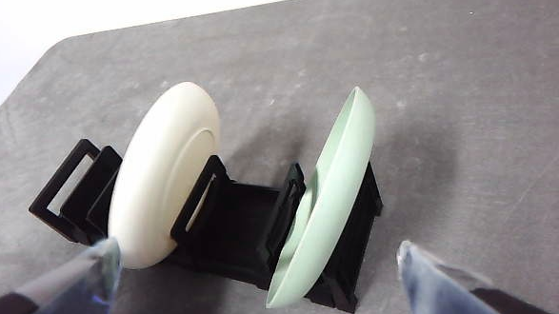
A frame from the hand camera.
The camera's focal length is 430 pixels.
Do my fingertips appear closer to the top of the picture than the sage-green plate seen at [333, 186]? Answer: no
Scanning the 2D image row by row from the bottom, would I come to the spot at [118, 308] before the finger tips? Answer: yes
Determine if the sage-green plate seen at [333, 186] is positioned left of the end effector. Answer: no
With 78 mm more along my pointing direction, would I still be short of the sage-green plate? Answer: yes
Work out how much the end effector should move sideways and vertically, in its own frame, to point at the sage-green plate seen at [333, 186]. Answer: right: 46 mm, down: 35 mm
